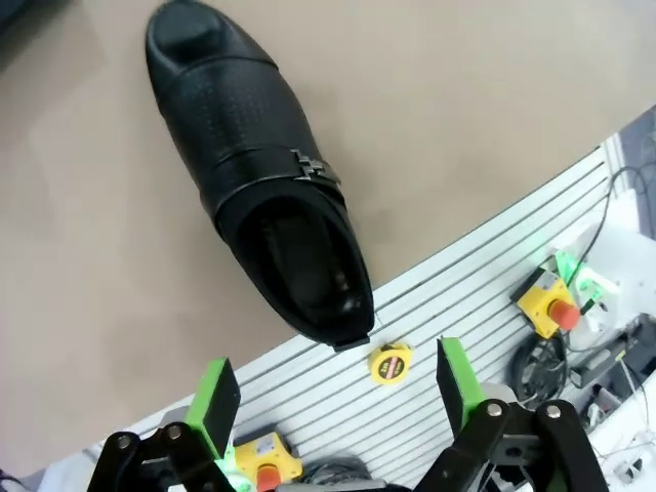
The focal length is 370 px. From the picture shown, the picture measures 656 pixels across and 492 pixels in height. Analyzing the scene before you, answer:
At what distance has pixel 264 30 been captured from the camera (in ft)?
0.81

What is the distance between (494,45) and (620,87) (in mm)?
209

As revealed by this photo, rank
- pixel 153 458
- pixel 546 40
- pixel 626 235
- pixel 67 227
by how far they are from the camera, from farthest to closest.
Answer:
1. pixel 626 235
2. pixel 546 40
3. pixel 67 227
4. pixel 153 458

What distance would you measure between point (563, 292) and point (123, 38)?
616 mm

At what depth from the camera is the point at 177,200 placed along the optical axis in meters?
0.27

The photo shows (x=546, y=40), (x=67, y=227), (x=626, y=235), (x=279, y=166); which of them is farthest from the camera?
(x=626, y=235)

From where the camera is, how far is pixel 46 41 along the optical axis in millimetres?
205

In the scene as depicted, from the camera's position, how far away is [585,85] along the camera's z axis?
312 mm

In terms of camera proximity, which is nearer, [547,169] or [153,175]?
[153,175]

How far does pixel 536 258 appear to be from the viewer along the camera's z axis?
527 millimetres

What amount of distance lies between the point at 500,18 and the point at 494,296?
39.6 centimetres

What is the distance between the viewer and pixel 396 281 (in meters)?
0.49

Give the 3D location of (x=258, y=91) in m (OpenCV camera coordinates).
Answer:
(-0.045, -0.101, 0.218)

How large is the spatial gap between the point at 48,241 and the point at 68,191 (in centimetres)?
5.0

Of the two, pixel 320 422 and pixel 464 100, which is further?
pixel 320 422

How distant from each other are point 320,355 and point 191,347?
0.747 ft

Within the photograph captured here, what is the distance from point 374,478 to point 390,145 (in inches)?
23.68

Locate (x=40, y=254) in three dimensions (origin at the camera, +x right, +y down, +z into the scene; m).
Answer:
(-0.253, 0.002, 0.257)

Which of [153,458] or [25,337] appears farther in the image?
[25,337]

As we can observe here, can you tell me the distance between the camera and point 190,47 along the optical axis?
211mm

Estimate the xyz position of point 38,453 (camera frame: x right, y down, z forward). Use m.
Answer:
(-0.367, 0.253, 0.311)

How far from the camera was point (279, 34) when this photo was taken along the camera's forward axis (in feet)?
0.82

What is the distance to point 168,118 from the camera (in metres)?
0.22
